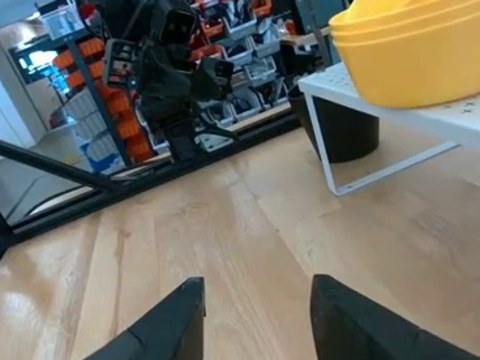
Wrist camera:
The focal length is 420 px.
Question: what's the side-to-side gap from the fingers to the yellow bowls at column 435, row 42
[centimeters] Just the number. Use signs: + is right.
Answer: 10.7

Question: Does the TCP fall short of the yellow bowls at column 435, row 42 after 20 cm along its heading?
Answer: No

